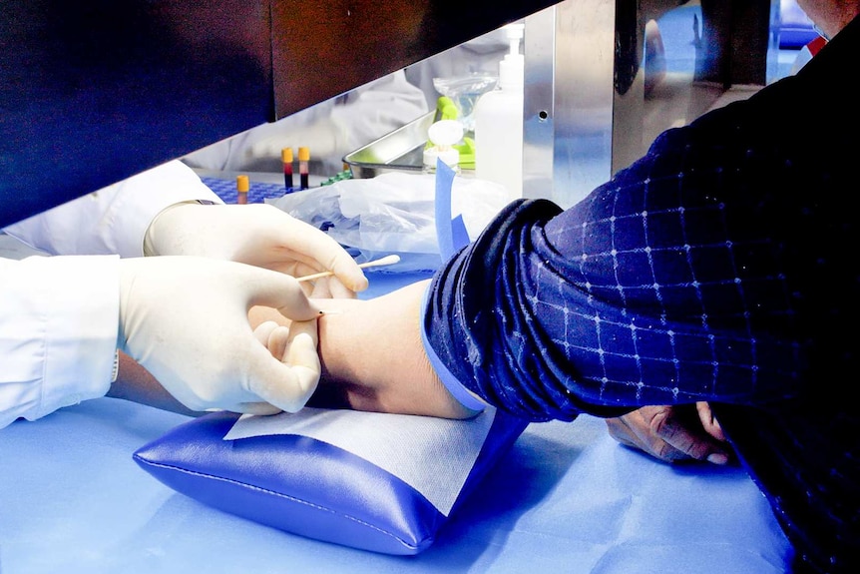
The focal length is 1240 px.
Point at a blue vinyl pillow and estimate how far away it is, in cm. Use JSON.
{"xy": [334, 470], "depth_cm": 86.6}
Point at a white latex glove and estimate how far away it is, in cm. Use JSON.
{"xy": [253, 241], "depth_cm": 102.9}
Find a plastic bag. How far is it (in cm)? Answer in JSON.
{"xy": [394, 214], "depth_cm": 123.4}
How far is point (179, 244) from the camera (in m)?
1.050
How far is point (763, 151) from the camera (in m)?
0.738
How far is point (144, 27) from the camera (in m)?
0.602
